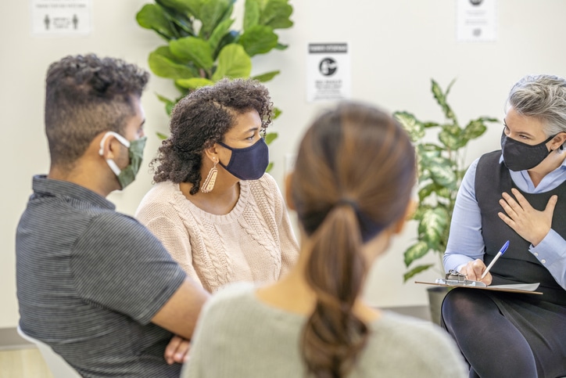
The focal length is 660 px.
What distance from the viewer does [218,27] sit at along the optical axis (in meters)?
3.53

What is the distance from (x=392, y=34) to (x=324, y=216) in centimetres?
323

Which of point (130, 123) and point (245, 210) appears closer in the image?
point (130, 123)

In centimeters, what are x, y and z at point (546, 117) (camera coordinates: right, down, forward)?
(89, -24, 223)

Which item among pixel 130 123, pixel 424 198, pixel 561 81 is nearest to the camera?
pixel 130 123

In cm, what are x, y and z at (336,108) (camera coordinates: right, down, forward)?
(8, -13, 104)

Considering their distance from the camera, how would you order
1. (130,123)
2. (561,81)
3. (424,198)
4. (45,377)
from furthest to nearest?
(424,198) > (45,377) > (561,81) > (130,123)

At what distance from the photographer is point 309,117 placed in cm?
404

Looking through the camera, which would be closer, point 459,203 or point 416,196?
point 459,203

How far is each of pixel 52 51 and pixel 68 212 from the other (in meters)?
2.69

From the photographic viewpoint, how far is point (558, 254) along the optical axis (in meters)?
2.16

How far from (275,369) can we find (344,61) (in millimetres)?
3206

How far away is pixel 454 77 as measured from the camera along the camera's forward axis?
13.4ft

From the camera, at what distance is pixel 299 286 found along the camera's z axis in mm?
1030

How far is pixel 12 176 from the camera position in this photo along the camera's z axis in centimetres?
383

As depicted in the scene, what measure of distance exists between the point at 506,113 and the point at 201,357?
1.63 meters

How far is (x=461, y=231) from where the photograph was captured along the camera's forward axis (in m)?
2.38

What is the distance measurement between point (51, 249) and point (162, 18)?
8.25 feet

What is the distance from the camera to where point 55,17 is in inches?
150

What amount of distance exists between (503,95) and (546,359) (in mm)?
2406

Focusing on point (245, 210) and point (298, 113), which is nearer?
point (245, 210)

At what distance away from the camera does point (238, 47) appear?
347 centimetres

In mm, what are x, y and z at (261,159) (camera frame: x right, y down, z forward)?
(-73, -101, 2260)
